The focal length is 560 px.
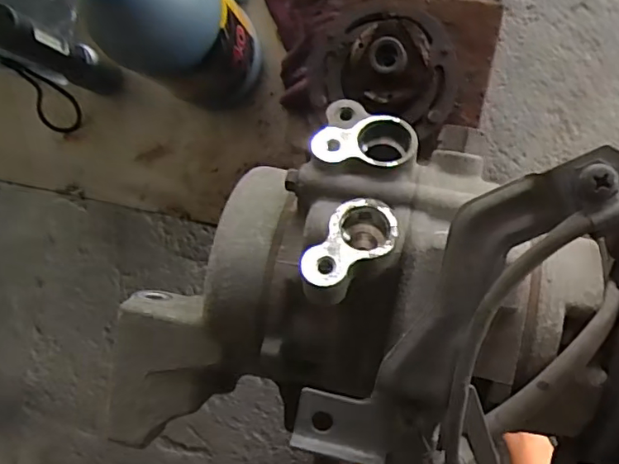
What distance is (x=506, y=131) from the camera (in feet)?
3.832

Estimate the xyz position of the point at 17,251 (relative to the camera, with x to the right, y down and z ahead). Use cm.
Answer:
(-66.5, 4.5, 131.2)

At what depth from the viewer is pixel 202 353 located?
0.221 meters

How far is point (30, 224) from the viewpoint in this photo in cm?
128.3

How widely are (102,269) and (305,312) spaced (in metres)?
1.257

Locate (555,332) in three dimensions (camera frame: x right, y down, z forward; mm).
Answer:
(87, 36, 192)

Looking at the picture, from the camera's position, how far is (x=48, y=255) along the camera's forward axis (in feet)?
4.304

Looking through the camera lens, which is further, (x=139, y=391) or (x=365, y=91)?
(x=365, y=91)

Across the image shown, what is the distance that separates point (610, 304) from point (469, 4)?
221 mm

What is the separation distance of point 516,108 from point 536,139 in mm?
78

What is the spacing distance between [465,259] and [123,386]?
0.154 m

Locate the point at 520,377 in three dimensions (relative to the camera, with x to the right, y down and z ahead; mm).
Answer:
(76, 52, 195)

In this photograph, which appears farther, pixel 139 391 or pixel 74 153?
pixel 74 153

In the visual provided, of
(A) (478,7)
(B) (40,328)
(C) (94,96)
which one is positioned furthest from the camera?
(B) (40,328)

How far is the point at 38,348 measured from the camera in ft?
4.422

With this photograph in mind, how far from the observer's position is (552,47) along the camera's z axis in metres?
1.133

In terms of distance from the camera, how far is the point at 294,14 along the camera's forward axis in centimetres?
47.6

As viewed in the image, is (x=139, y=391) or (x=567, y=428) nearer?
(x=567, y=428)

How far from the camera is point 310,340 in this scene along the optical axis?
21.2 cm

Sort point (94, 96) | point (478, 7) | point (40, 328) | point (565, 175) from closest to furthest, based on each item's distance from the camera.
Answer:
point (565, 175) < point (478, 7) < point (94, 96) < point (40, 328)

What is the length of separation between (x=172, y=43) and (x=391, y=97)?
140mm

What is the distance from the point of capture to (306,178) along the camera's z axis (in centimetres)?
20.2

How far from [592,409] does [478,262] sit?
0.088 m
